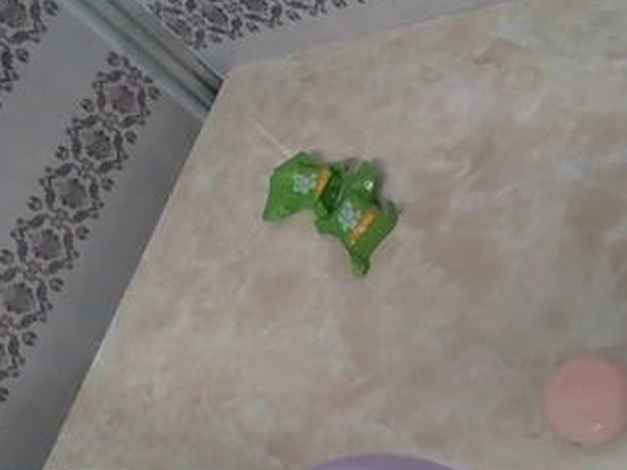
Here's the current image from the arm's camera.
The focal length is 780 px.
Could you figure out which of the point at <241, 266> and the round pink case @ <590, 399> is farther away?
the point at <241, 266>
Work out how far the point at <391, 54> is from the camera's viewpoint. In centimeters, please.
71.0 centimeters
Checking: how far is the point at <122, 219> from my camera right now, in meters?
0.866 meters
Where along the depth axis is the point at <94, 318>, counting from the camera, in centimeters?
83.7 centimeters
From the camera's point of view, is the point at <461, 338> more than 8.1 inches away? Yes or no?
yes
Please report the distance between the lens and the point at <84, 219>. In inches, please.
32.9 inches
